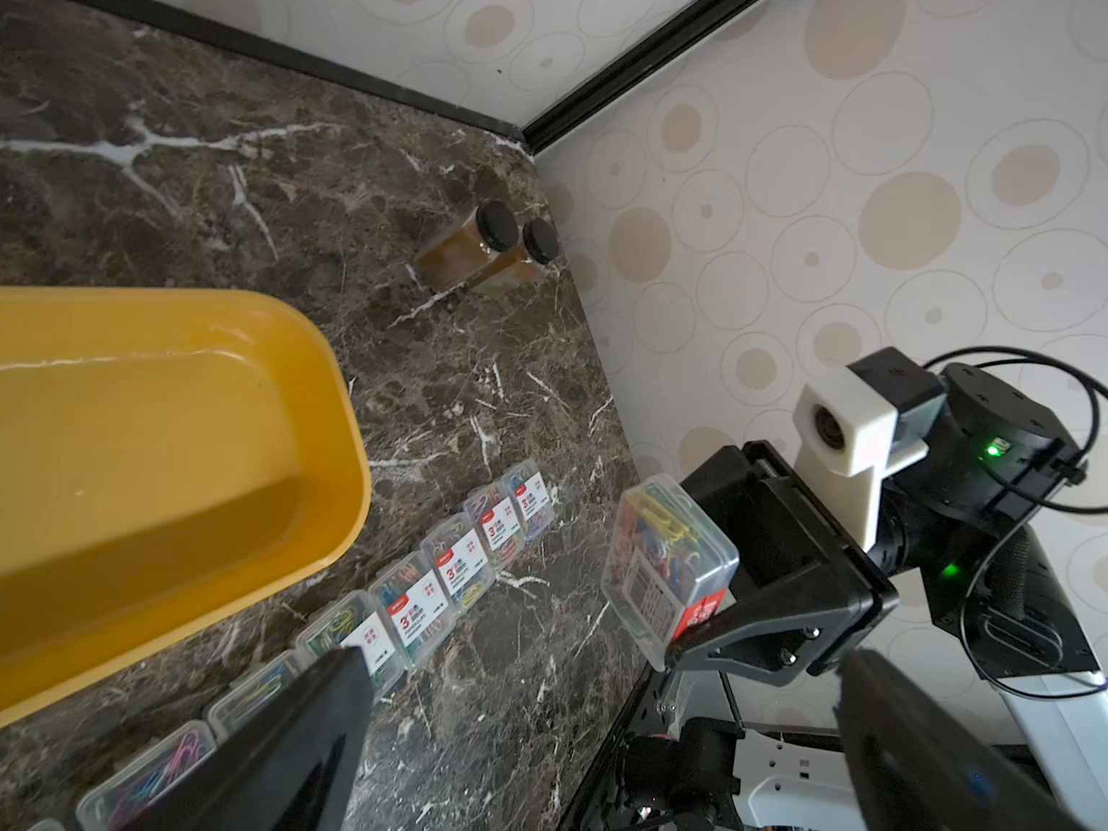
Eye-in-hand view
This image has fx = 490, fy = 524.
The way the shallow yellow plastic tub @ 141,474 must go, vertically in the frame, to land at the brown jar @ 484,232 is up.
toward the shallow yellow plastic tub @ 141,474, the camera-relative depth direction for the brown jar: closer
The side of the image the brown jar must move toward to reach the shallow yellow plastic tub @ 141,474 is the left.
